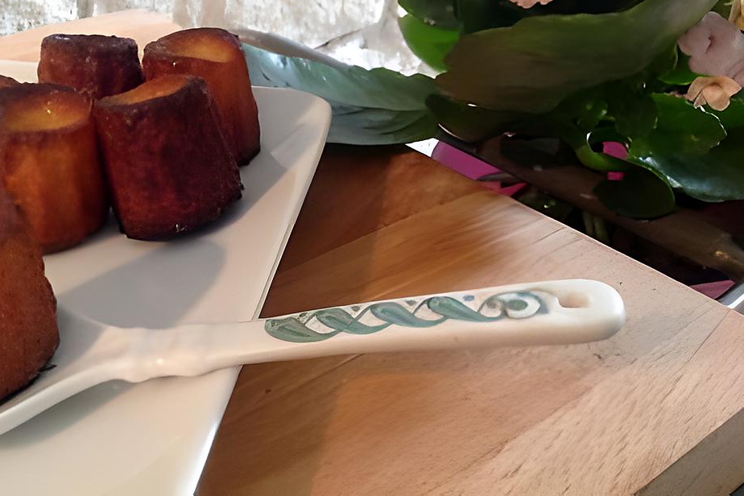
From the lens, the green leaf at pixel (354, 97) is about 53.5 cm away.
